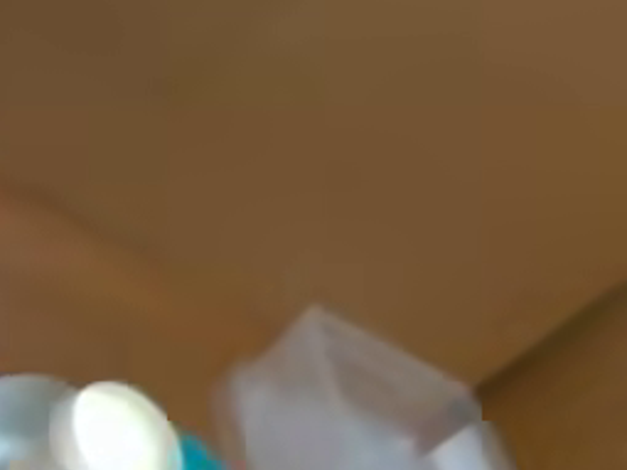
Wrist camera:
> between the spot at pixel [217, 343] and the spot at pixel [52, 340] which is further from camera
the spot at pixel [217, 343]
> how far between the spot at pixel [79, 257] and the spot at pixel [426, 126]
334 millimeters
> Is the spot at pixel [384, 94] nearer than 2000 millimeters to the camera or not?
yes
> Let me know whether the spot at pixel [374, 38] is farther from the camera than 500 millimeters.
yes
